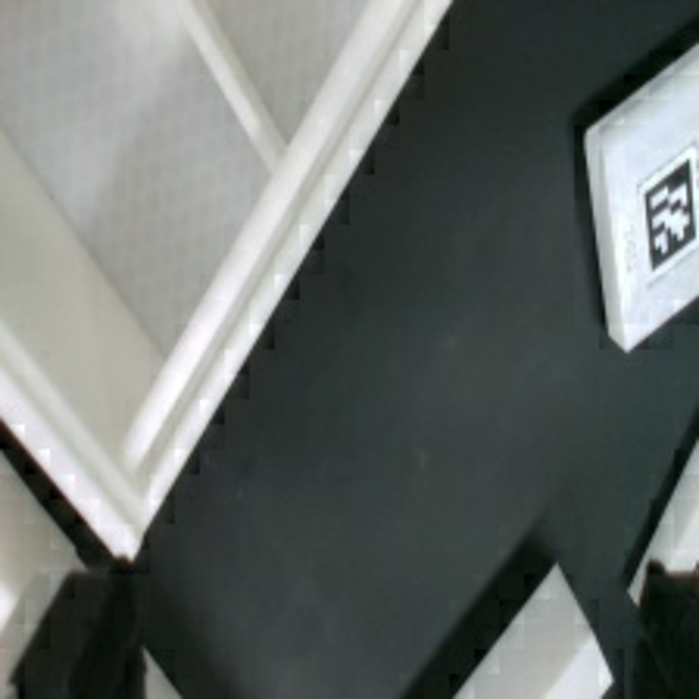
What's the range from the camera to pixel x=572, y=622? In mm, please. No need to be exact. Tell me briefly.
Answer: Close to 218 mm.
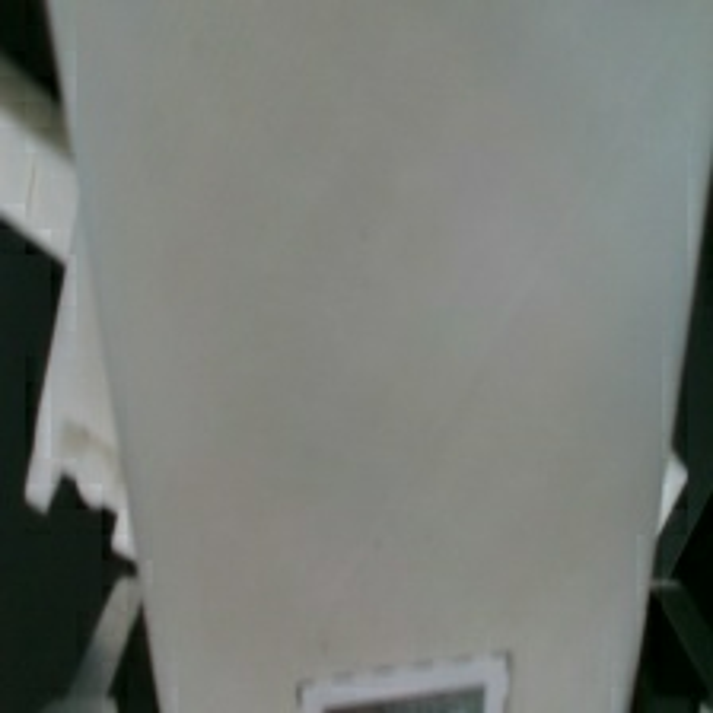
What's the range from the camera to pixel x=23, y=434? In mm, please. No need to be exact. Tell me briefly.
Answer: Close to 230 mm.
